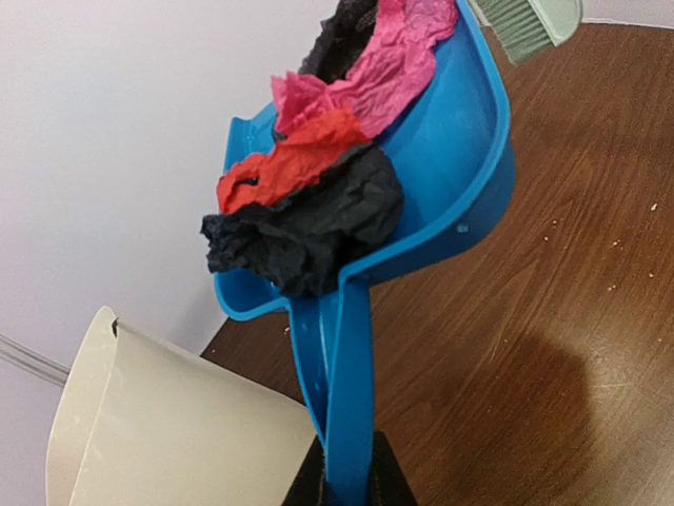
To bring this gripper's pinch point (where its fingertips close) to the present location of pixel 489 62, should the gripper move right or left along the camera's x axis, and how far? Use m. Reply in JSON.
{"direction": "right", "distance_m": 0.032}

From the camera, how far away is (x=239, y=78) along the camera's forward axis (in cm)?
53.9

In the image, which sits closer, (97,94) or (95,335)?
(95,335)

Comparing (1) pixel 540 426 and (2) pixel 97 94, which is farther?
(2) pixel 97 94

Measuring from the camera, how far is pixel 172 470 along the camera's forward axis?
20.9 centimetres

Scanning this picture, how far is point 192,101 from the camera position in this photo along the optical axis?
1.703 ft

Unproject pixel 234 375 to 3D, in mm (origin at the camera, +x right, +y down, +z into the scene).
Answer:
(-110, 111, 328)

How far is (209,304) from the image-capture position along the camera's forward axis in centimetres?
67.3

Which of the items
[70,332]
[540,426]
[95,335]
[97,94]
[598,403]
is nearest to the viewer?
[598,403]

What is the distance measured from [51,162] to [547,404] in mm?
750

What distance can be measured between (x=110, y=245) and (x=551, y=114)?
738 millimetres

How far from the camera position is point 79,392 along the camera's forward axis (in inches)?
12.46

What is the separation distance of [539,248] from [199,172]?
0.537m

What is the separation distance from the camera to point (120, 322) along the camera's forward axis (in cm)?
23.7

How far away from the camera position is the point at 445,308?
0.375 m

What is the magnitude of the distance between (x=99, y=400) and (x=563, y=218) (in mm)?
568

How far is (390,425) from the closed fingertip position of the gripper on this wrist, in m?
0.280

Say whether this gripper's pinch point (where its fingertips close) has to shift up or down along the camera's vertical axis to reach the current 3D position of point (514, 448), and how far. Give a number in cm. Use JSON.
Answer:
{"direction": "down", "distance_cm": 10.6}

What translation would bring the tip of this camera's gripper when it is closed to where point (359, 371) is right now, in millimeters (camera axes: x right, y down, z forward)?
(2, -29, -17)

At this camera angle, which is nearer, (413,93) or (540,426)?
(413,93)

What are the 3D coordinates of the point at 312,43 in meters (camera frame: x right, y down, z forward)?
(-0.062, -0.404, 0.566)

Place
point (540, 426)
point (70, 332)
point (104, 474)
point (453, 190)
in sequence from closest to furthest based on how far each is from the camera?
point (453, 190) → point (104, 474) → point (540, 426) → point (70, 332)

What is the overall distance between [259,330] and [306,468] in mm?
529

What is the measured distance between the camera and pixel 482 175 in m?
0.063

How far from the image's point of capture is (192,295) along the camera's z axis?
0.650 meters

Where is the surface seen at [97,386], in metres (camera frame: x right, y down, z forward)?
(-0.294, 0.145, 0.332)

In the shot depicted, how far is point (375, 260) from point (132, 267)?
25.15 inches
